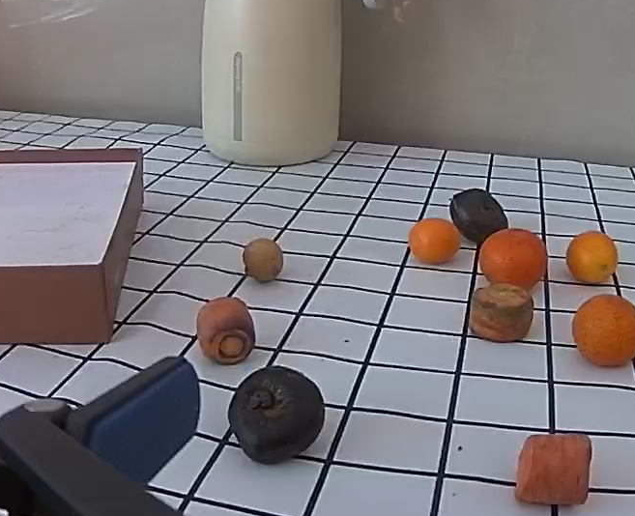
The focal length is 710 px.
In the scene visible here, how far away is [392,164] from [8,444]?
611 mm

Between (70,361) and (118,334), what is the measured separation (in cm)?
3.5

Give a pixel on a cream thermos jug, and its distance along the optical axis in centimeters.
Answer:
(273, 20), 60.8 centimeters

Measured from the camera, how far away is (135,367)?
363 mm

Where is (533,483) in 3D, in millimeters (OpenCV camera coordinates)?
(81, 89, 262)

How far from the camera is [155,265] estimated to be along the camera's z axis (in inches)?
18.61

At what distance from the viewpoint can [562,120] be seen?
70.0 cm

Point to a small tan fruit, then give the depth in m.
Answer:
(263,259), 0.445 m

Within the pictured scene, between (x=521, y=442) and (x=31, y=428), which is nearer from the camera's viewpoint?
(x=31, y=428)

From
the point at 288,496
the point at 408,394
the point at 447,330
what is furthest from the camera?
the point at 447,330

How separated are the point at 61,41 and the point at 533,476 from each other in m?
0.778

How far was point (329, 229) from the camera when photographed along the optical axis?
20.94 inches

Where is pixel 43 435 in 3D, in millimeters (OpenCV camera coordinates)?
(-35, 23, 86)

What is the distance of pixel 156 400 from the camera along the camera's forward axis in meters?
0.116

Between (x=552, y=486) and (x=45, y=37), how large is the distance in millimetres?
805

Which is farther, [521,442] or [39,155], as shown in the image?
[39,155]

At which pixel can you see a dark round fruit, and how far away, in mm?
[277, 414], 297 mm

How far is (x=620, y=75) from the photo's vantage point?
0.666 m

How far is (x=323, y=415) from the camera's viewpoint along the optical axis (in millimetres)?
304

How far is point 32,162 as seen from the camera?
54.1 centimetres
